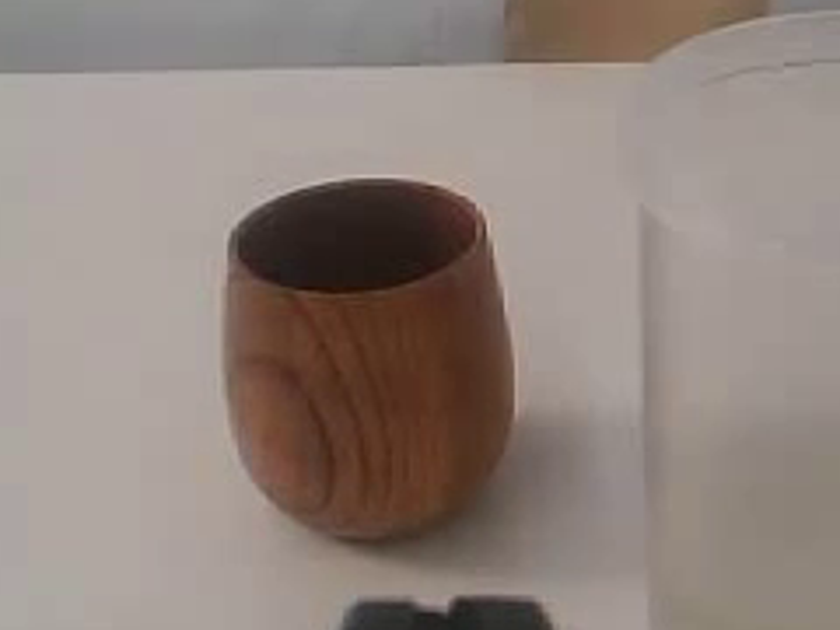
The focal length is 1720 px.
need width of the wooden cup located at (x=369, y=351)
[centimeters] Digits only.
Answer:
7.0
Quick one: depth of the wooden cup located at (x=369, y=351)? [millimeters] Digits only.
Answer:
404
